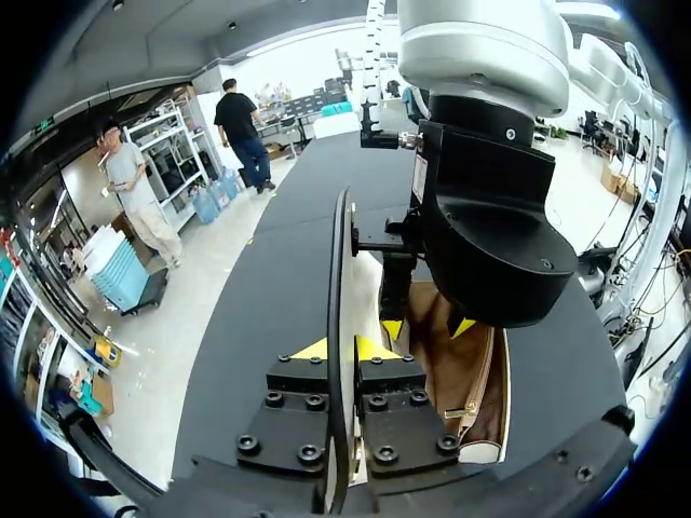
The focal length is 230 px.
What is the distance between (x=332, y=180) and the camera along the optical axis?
2.468 feet

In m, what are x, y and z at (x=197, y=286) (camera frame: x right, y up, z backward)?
(-1.448, -0.284, -1.888)

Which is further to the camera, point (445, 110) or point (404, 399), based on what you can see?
point (445, 110)

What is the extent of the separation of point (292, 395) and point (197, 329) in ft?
6.164

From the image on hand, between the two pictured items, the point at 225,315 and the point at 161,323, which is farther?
the point at 161,323

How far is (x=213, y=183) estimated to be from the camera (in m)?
3.131

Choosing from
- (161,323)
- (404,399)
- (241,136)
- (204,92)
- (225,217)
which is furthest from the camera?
(204,92)

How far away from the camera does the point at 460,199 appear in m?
0.100

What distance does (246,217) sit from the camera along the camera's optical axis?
277.3 centimetres

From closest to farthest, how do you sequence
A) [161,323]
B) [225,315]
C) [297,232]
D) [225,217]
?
1. [225,315]
2. [297,232]
3. [161,323]
4. [225,217]

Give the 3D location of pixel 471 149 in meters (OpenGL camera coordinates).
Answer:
(0.060, 0.051, -0.088)

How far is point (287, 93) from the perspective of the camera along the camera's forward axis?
4.217 meters

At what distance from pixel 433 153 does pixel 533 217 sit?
0.214 feet

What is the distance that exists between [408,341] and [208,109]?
5.532m

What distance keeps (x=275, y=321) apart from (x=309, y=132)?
205.08 inches

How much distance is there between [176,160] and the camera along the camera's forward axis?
3.078 m

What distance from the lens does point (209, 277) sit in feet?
6.362

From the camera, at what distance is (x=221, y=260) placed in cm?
212.9

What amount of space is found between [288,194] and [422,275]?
560 millimetres

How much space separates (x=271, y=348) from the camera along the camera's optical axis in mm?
320

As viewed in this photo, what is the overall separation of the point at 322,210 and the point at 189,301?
187.2cm

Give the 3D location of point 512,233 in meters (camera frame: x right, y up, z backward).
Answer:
(0.074, 0.011, -0.082)

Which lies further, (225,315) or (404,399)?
(225,315)
